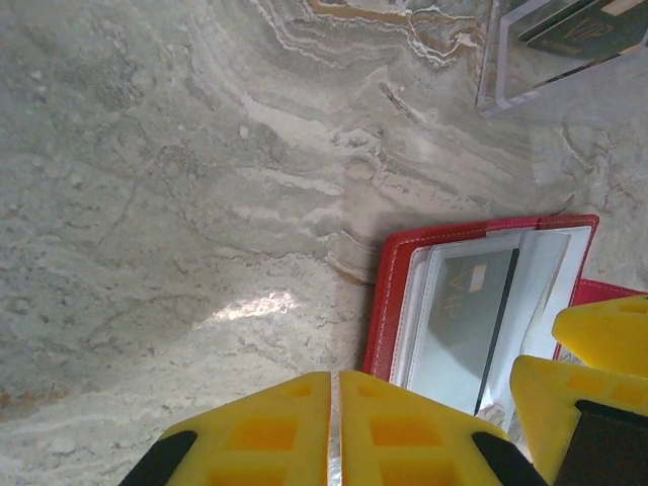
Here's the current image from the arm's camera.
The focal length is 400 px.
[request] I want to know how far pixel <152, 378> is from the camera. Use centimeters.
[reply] 10.1cm
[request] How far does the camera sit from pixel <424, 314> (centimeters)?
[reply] 15.4cm
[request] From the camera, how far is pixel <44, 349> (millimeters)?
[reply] 85mm
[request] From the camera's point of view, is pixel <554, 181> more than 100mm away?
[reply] yep
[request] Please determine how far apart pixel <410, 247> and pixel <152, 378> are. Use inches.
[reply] 3.4in
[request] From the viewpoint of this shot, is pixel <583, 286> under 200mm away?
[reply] nope
